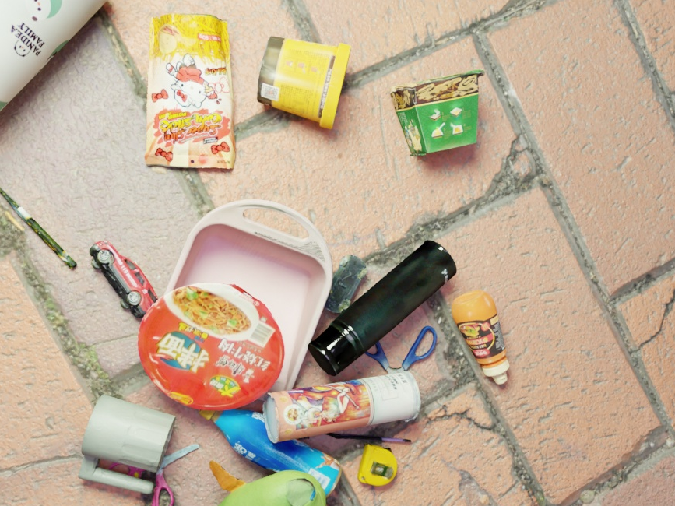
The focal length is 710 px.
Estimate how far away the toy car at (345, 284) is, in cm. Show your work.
Edge pixels: (359, 257), (330, 312)
Physical size: about 9.1 cm
Size in pixels = sqrt((359 - 330)^2 + (312 - 257)^2) = 62 px
Distance from the camera = focal length * physical size / size in pixels = 710 * 9.1 / 62 = 104.2 cm
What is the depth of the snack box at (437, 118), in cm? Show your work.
Edge pixels: (390, 94), (483, 73)
Physical size: about 14.1 cm
Size in pixels = sqrt((483 - 390)^2 + (94 - 73)^2) = 95 px
Distance from the camera = focal length * physical size / size in pixels = 710 * 14.1 / 95 = 105.4 cm
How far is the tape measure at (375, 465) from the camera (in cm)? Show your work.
Edge pixels: (377, 444), (377, 486)
Physical size: about 6.4 cm
Size in pixels = 486 - 444 = 42 px
Distance from the camera = focal length * physical size / size in pixels = 710 * 6.4 / 42 = 108.2 cm
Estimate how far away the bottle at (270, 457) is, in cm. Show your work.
Edge pixels: (201, 411), (332, 491)
Physical size: about 22.0 cm
Size in pixels = sqrt((332 - 201)^2 + (491 - 411)^2) = 153 px
Distance from the camera = focal length * physical size / size in pixels = 710 * 22.0 / 153 = 102.1 cm
